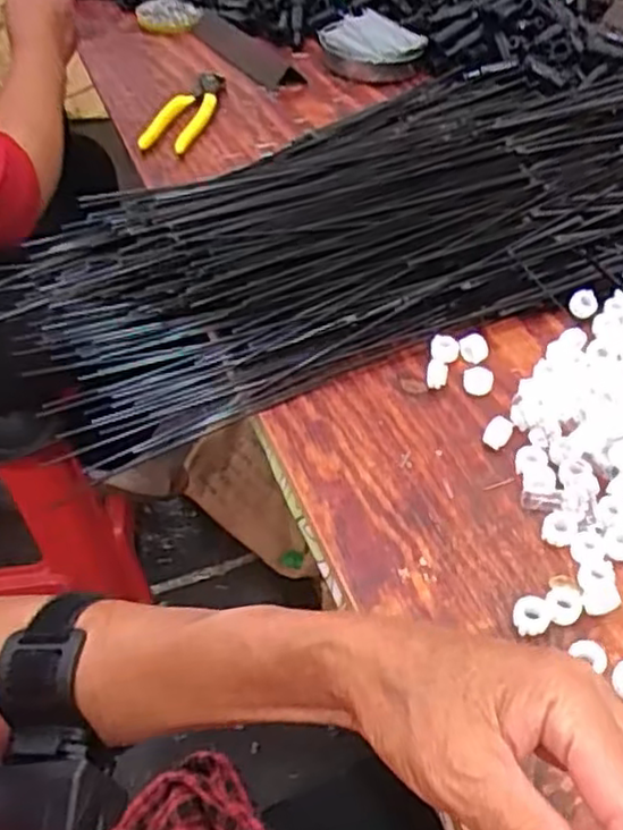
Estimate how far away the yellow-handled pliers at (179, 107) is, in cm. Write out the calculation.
Edges: (207, 73), (143, 154)
Actual span across the view ≈ 11.0 cm
Span in pixels = √((207 - 143)² + (154 - 73)²) = 103 px
Focal length ≈ 790 px
Distance = focal length · actual span / span in pixels = 790 · 11.0 / 103 = 84.4 cm
